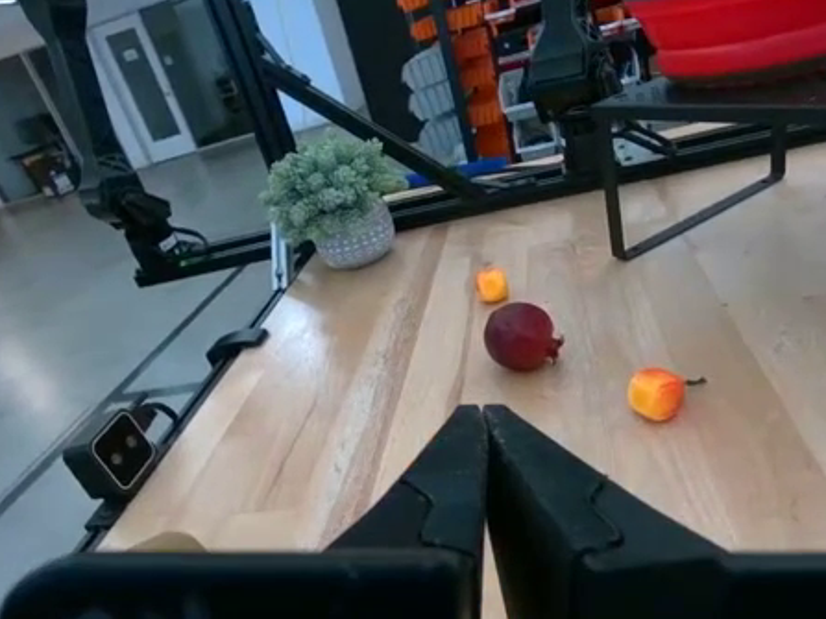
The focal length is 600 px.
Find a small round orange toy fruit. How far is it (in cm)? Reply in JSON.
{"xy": [658, 387], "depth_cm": 33.4}
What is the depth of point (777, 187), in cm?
56.8
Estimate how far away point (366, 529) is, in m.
0.06
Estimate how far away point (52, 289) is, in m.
4.23
